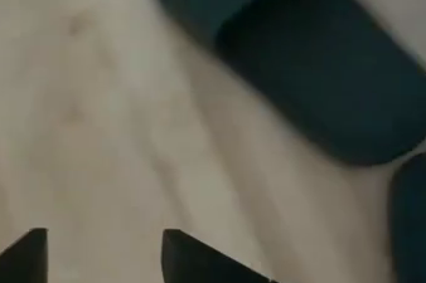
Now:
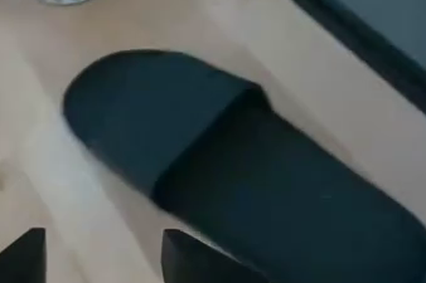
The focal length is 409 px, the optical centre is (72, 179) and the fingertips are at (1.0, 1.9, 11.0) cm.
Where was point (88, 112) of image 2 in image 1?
out of view
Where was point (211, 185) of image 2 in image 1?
[264, 41]
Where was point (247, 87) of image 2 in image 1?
out of view
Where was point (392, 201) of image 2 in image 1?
[420, 67]
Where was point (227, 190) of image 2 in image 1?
[277, 46]
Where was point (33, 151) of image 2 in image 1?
[111, 6]
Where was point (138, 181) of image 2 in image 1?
[201, 33]
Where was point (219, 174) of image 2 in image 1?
[274, 31]
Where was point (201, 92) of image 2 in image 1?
out of view
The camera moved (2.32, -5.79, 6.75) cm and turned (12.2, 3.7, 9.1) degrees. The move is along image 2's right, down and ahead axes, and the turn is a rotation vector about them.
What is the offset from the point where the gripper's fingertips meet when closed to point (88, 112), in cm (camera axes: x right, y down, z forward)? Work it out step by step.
In image 1: out of view, so can't triangulate
Depth ~ 29.5 cm
Right of the camera = (x - centre x) * depth / focal length = (88 - 72) * 29.5 / 409 = 1.2 cm
Down from the camera = (y - centre y) * depth / focal length = (112 - 179) * 29.5 / 409 = -4.8 cm
From the fingertips = (right, down, depth) - fingertips = (1.2, -4.8, 29.5) - (1.0, 1.9, 11.0) = (0.2, -6.7, 18.5) cm
Is that point where the fingertips would close? no
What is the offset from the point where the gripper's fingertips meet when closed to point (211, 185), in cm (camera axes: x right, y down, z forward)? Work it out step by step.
In image 1: (264, 41)
Lens distortion: small
With the camera's turn undone = (264, 41) rotated by (-12.2, -3.7, -9.1) degrees = (208, 111)
Shift in y = 111 - 185 = -74 px
Pixels from centre = 111 - 179 = -68 px
Depth = (focal length * move down - pixels from centre * move ahead) / shift = (409 * (-5.79) - (-68) * 6.75) / (-74) = (-2368.11 - (-459)) / (-74) = -1909.11 / (-74) = 25.8 cm
Right of the camera = (x - centre x) * depth / focal length = (211 - 72) * 25.8 / 409 = 8.8 cm
Down from the camera = (y - centre y) * depth / focal length = (185 - 179) * 25.8 / 409 = 0.4 cm
From the fingertips = (right, down, depth) - fingertips = (8.8, 0.4, 25.8) - (1.0, 1.9, 11.0) = (7.8, -1.5, 14.8) cm
Is that point where the fingertips would close? no
